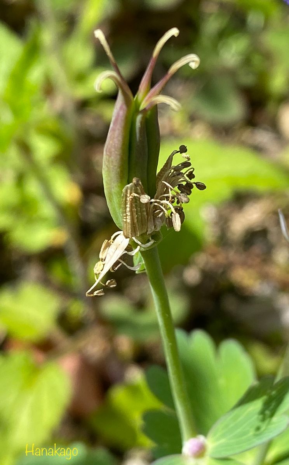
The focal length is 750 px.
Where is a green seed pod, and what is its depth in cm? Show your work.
Location: (135, 130)
Endpoints: (117, 224), (173, 27)
Apparent span = √((173 - 117)² + (224 - 27)²) = 205 px
Real span ≈ 2.4 cm
Depth = focal length × real span / apparent span = 750 × 2.4 / 205 = 8.8 cm
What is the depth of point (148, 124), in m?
0.085
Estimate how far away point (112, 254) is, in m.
0.092
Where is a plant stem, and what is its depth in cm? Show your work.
Location: (169, 343)
Endpoints: (149, 249), (188, 438)
Apparent span = √((188 - 149)² + (438 - 249)²) = 193 px
Real span ≈ 2.7 cm
Depth = focal length × real span / apparent span = 750 × 2.7 / 193 = 10.5 cm
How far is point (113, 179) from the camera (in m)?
0.087
